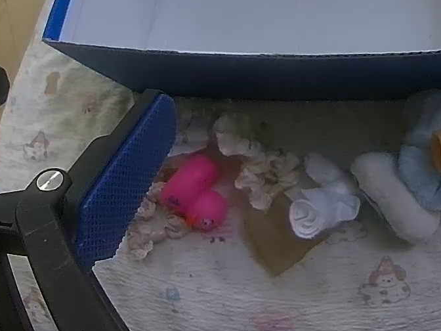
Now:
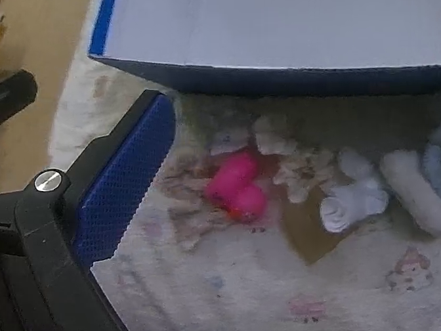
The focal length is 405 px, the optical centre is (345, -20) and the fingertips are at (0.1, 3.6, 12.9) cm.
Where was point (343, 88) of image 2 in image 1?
[313, 84]
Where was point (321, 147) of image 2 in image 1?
[286, 151]
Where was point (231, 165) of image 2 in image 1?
[189, 167]
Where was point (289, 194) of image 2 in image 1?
[252, 200]
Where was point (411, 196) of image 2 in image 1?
[387, 201]
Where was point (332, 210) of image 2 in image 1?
[303, 213]
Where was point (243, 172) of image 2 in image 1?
[202, 175]
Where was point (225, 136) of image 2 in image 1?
[182, 138]
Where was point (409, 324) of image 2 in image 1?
out of view
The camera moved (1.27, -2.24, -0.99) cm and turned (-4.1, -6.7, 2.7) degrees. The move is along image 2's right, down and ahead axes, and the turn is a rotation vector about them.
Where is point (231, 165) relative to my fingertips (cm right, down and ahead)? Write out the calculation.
In image 1: (189, 167)
Lens distortion: too large to triangulate
Depth by eye ≈ 25.7 cm
Right of the camera ≈ -8.1 cm
Down from the camera ≈ 13.0 cm
Offset = (right, down, depth) - fingertips = (-8.1, 13.0, 25.7) - (0.1, 3.6, 12.9) = (-8.2, 9.4, 12.8) cm
Would the fingertips close on that exact spot? no
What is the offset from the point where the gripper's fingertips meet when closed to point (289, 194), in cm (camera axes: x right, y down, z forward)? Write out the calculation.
In image 1: (252, 200)
Lens distortion: noticeable, but triangulation still works here
Without the rotation = (252, 200) rotated by (4.1, 6.7, -2.7) degrees = (312, 163)
Shift in y = 163 - 194 = -31 px
Pixels from centre = 163 - (-20) = 183 px
Depth = (focal length × move down - pixels from centre × move ahead) / shift = (405 × (-2.24) - 183 × (-0.99)) / (-31) = (-907.2 - (-181.17)) / (-31) = -726.03 / (-31) = 23.4 cm
Right of the camera ≈ -3.6 cm
Down from the camera ≈ 13.8 cm
Offset = (right, down, depth) - fingertips = (-3.6, 13.8, 23.4) - (0.1, 3.6, 12.9) = (-3.7, 10.2, 10.5) cm
Would the fingertips close on that exact spot? no
